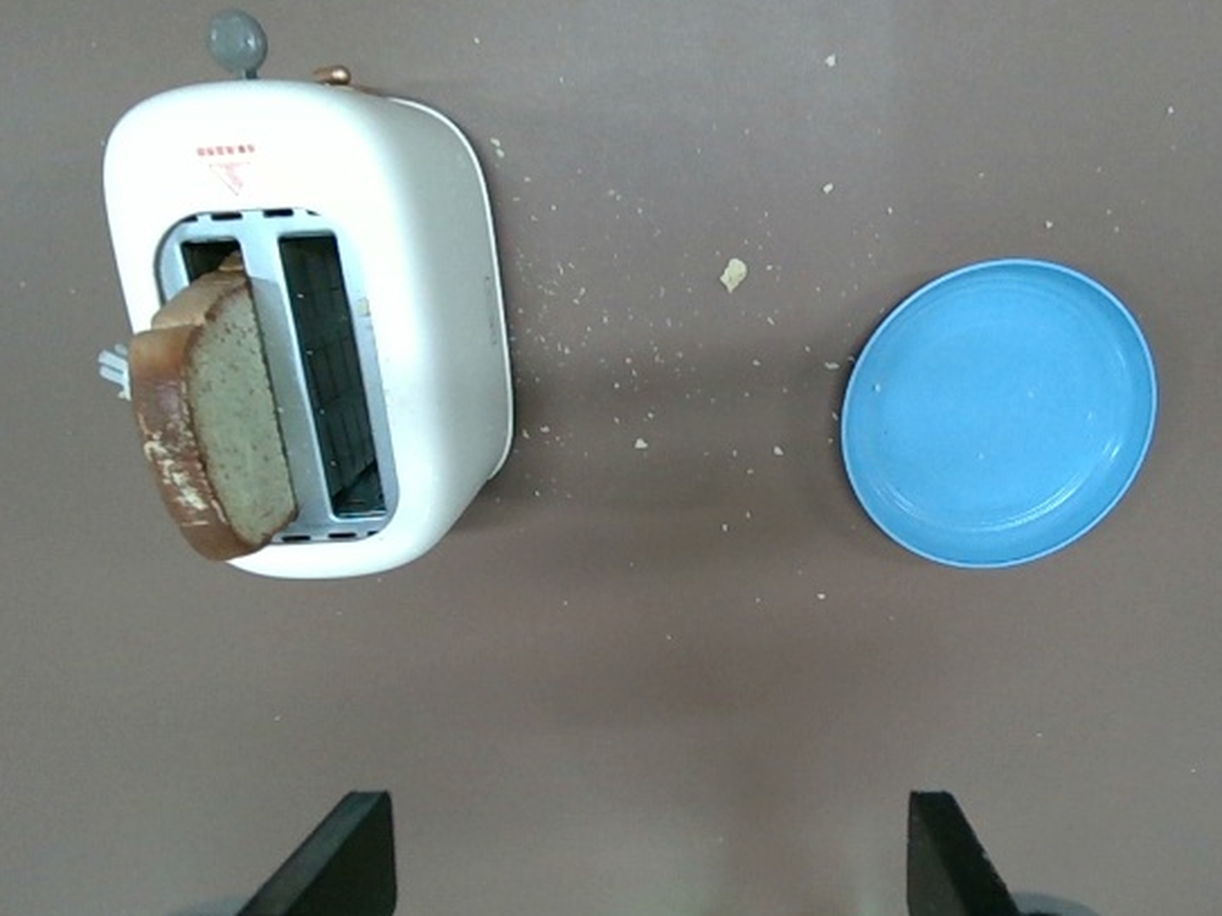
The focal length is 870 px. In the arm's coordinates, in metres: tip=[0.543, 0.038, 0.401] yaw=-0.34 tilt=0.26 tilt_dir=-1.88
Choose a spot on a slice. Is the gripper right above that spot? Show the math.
Slice: at (203, 403)
Where the gripper would land: (686, 357)
Gap right in the picture ≈ -0.181 m
Gap up in the picture ≈ 0.031 m (measured in the arm's xy plane; from this camera angle, the point appears below the landing spot)
Picture right, in the arm's axes = (cos(yaw), sin(yaw)) = (cos(-0.34), sin(-0.34)) = (0.943, -0.333)
Picture up, in the arm's axes = (-sin(yaw), cos(yaw)) = (0.333, 0.943)
Move = gap right × picture right + gap up × picture up = -0.181 × (0.943, -0.333) + 0.031 × (0.333, 0.943) = (-0.160, 0.090) m
Goal = tip + move = (0.543, 0.038) + (-0.160, 0.090) = (0.383, 0.128) m
Length of the move = √((-0.160)² + 0.090²) = 0.184 m
Lined up (within 0.02 m)? 0.184 ≥ 0.02, so no
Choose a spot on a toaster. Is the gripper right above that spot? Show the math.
Toaster: at (345, 190)
Where the gripper would land: (686, 357)
Gap right in the picture ≈ -0.138 m
Gap up in the picture ≈ 0.107 m
Picture right, in the arm's axes = (cos(yaw), sin(yaw)) = (cos(-0.34), sin(-0.34)) = (0.943, -0.333)
Picture up, in the arm's axes = (-sin(yaw), cos(yaw)) = (0.333, 0.943)
Move = gap right × picture right + gap up × picture up = -0.138 × (0.943, -0.333) + 0.107 × (0.333, 0.943) = (-0.095, 0.147) m
Goal = tip + move = (0.543, 0.038) + (-0.095, 0.147) = (0.448, 0.185) m
Length of the move = √((-0.095)² + 0.147²) = 0.175 m
Lined up (within 0.02 m)? 0.175 ≥ 0.02, so no
